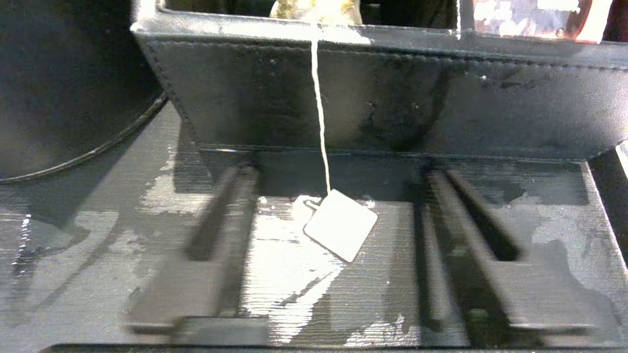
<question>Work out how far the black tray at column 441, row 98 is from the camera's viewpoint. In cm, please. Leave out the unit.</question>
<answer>9.7</answer>
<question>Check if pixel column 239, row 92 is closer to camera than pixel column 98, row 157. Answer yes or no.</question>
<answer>yes</answer>
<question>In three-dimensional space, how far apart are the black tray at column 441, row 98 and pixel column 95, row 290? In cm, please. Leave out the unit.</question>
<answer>12.9</answer>
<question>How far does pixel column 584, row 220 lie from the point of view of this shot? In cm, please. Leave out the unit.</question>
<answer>13.1</answer>
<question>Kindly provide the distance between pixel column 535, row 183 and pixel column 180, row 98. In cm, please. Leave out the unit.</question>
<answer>14.1</answer>
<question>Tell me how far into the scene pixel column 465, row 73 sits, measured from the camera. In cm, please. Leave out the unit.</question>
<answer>8.7</answer>
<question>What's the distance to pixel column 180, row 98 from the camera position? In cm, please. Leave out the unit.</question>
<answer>9.7</answer>
